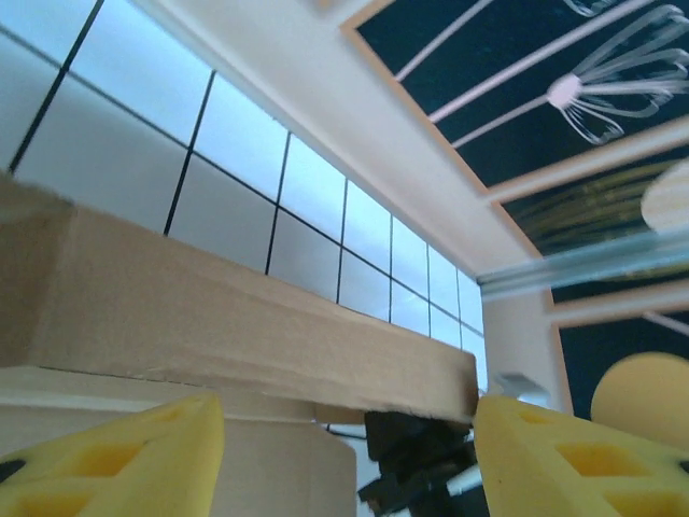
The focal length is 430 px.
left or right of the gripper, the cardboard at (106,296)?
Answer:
Left.
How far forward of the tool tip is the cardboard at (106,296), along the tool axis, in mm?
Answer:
About 37 mm.
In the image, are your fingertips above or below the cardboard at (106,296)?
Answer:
Below.
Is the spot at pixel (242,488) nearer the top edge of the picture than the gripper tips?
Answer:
No.
